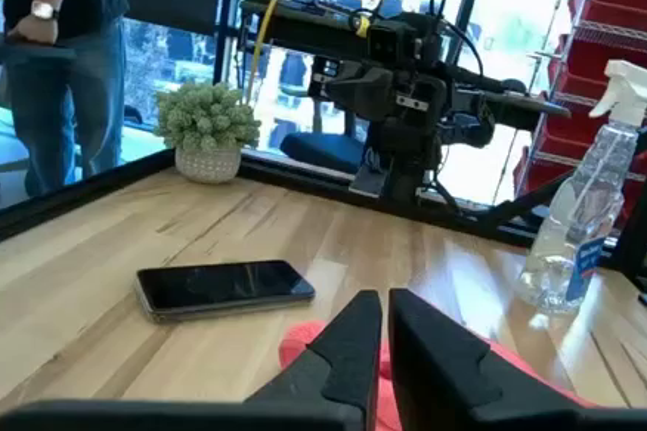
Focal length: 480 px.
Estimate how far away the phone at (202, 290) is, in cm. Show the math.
Real size ≈ 15.3 cm
Opposite edges: (140, 295), (308, 284)
Size in the image = sqrt((308 - 140)^2 + (295 - 284)^2) = 168 px
Distance from the camera = focal length * real size / size in the image = 480 * 15.3 / 168 = 43.7 cm
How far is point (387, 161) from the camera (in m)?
0.79
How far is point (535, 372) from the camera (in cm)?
42.0
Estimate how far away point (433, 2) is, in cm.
59.8
